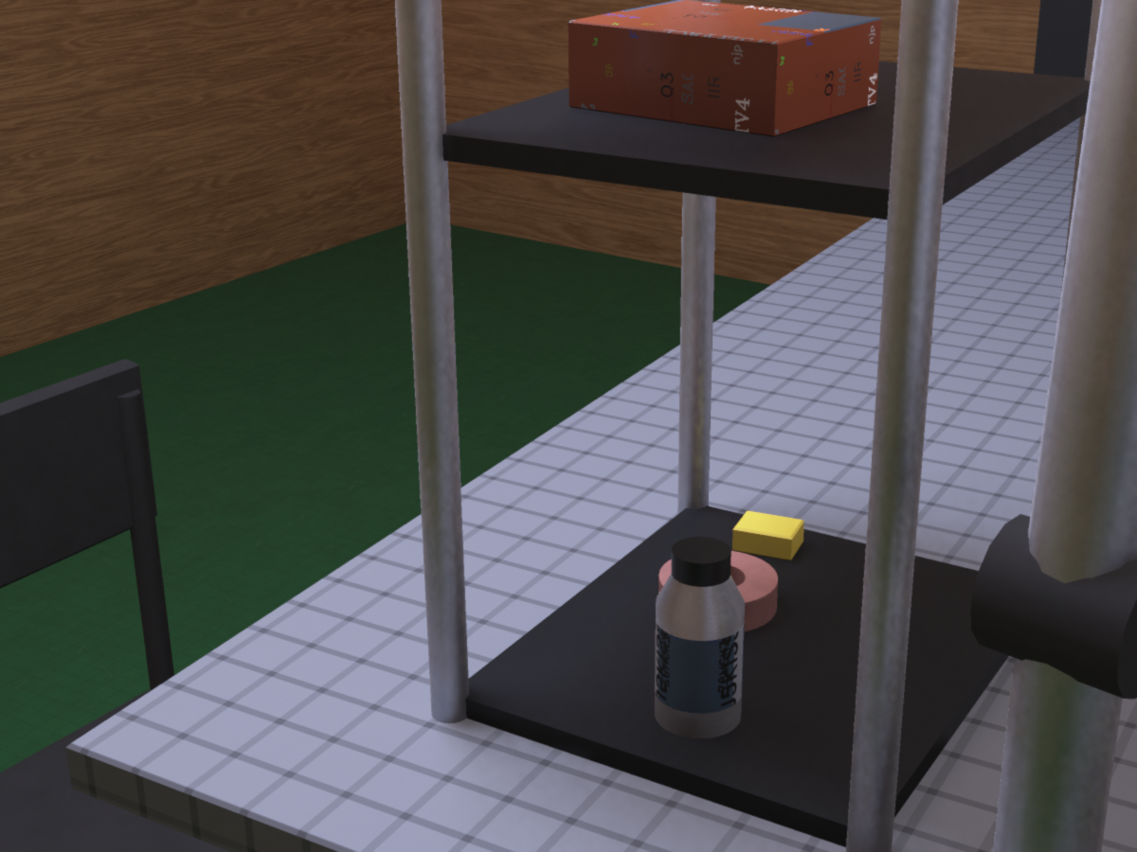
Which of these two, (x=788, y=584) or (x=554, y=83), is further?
(x=554, y=83)

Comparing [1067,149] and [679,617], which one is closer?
[679,617]

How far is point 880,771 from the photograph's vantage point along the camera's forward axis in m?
0.722

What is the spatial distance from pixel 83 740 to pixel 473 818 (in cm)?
22.2

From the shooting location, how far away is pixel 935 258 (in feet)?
2.084

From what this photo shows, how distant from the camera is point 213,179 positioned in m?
4.706

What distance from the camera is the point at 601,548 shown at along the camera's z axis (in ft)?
3.448

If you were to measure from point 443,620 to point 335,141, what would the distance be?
4.419m

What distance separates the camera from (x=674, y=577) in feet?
2.642

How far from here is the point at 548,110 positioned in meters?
0.794

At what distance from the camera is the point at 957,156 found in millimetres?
689

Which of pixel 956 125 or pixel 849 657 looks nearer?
pixel 956 125

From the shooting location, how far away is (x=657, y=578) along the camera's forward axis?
98.4 cm

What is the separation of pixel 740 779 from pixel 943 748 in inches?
4.66

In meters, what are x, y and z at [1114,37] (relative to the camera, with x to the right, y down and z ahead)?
(0.177, -0.126, 0.521)

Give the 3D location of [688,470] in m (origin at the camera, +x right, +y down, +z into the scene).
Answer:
(0.080, 0.030, 1.067)

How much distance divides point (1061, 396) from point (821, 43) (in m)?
0.251
